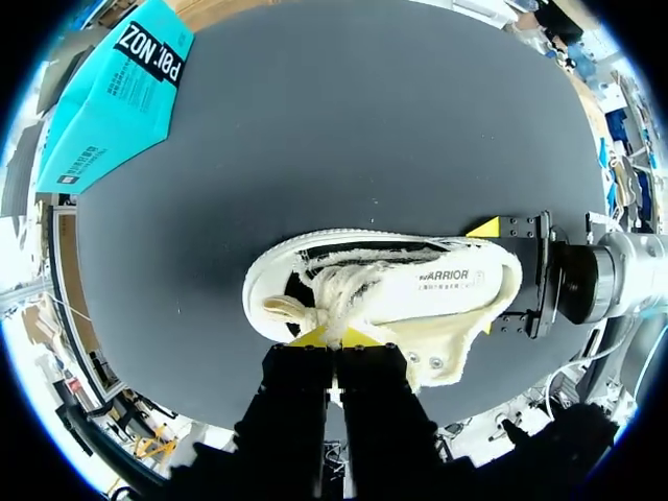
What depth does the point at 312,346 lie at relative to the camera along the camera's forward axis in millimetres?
88

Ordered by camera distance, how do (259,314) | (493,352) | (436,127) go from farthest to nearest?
(493,352) → (436,127) → (259,314)

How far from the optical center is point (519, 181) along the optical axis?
0.630 ft

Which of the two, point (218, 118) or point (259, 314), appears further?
point (218, 118)

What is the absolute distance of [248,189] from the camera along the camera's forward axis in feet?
0.67

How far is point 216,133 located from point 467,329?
313 mm

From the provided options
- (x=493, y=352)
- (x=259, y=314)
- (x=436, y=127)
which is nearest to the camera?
(x=259, y=314)

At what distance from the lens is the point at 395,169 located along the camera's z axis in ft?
0.65

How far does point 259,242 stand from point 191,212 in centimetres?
9.4

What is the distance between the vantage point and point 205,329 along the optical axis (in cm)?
21.9

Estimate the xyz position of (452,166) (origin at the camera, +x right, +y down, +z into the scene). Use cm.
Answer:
(12.0, -8.2, 19.5)

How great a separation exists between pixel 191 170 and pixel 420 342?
28.5cm

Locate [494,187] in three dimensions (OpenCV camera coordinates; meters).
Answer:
(0.176, -0.065, 0.194)

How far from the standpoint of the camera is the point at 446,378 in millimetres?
116

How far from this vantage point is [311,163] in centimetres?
20.0

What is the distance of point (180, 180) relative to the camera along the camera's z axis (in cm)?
20.5

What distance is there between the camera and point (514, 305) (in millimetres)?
206

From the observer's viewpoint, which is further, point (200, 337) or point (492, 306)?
point (200, 337)

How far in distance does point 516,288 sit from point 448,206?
4.38 inches

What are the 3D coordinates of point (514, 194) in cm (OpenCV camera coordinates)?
(21.1, -6.1, 19.4)

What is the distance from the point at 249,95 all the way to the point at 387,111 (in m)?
0.15

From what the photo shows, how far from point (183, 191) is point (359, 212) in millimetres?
202

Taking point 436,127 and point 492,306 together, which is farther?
point 436,127
